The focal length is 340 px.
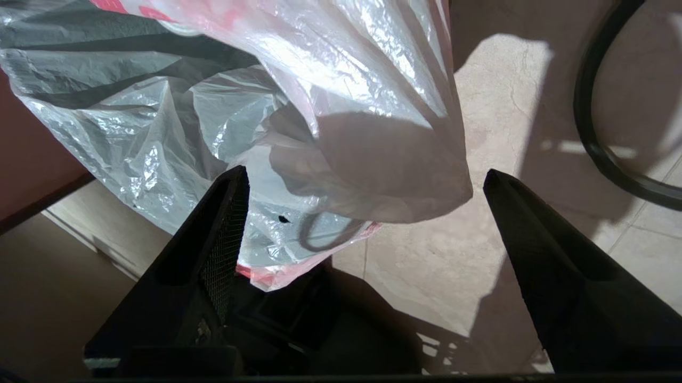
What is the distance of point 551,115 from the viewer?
343 mm

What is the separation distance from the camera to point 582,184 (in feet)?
1.21

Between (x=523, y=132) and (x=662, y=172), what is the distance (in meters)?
0.13

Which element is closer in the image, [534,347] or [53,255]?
[534,347]

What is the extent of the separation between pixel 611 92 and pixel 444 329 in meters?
0.47

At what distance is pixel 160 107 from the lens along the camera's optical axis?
0.747ft

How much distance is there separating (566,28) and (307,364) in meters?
0.51

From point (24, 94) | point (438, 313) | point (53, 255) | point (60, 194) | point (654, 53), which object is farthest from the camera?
point (53, 255)

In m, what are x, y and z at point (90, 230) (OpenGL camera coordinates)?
(-0.871, -0.134, -1.179)

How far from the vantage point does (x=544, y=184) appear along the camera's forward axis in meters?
0.39

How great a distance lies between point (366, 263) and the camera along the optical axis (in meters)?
0.62

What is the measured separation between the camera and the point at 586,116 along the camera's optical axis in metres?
0.32

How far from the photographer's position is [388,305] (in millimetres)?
664

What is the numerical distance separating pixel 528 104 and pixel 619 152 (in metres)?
0.10

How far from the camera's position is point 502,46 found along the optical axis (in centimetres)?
32.8

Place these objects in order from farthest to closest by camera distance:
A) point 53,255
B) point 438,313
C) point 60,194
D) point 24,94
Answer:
point 53,255 > point 60,194 > point 438,313 > point 24,94

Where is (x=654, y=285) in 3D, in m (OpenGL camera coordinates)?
(0.371, -0.112, -0.401)

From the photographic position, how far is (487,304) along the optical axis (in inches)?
21.41

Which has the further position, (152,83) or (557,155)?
(557,155)

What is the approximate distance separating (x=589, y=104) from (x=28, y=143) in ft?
2.83

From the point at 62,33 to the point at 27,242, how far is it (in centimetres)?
140.8

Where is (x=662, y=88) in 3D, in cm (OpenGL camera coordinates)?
(27.4, 8.9, -29.0)

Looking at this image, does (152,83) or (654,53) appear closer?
(152,83)
